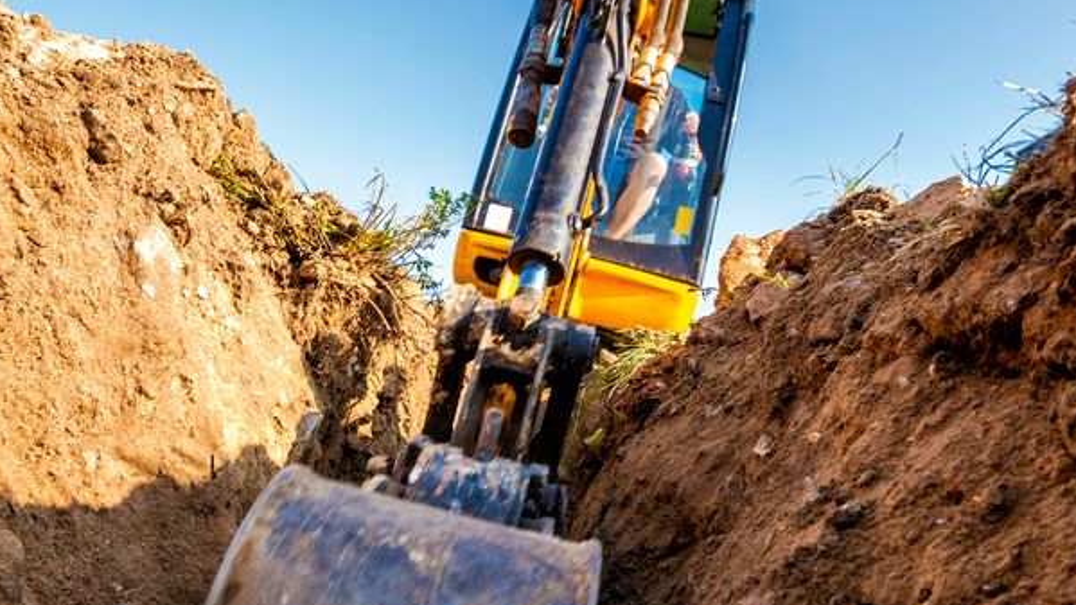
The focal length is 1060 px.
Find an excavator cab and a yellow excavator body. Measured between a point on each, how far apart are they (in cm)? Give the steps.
Excavator cab: pixel (681, 201), depth ≈ 436.2 cm
Yellow excavator body: pixel (588, 288), depth ≈ 406.7 cm
Difference in the image plane ≈ 54.5 cm
Depth difference = 436.2 − 406.7 = 29.5 cm
Total distance = √(difference in the image plane² + depth difference²) = √(54.5² + 29.5²) = 62.0 cm
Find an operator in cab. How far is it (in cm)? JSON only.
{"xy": [660, 178], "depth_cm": 428.3}
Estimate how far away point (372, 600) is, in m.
1.929
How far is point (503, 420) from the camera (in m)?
2.727
